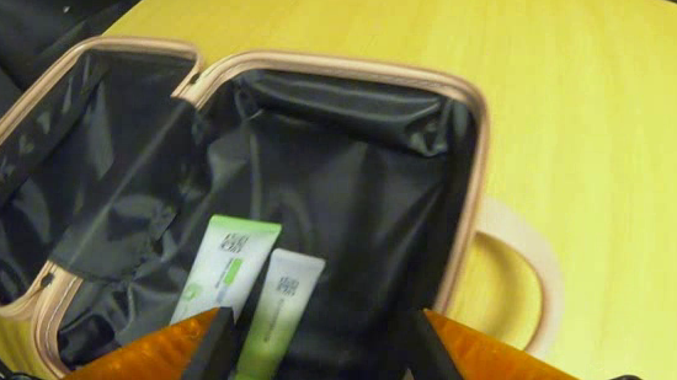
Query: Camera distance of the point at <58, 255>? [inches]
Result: 7.8
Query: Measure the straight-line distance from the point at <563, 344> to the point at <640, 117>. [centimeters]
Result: 25.7
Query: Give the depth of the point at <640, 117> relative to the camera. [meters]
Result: 0.298
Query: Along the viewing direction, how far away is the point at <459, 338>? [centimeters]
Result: 12.4
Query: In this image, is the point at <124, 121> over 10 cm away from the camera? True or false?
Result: true
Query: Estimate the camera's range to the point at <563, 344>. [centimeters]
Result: 21.8
